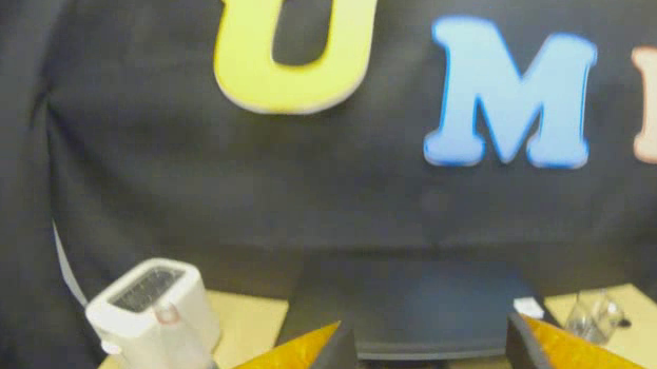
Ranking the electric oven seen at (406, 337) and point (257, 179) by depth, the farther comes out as point (257, 179).
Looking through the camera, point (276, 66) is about 62.6 cm away.
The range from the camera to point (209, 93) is 65.6 cm.
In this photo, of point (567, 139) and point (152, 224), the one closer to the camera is point (567, 139).
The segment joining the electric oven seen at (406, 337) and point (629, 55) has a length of 83.9 cm.
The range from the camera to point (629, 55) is 50.0 cm.
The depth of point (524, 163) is 61.8 cm.
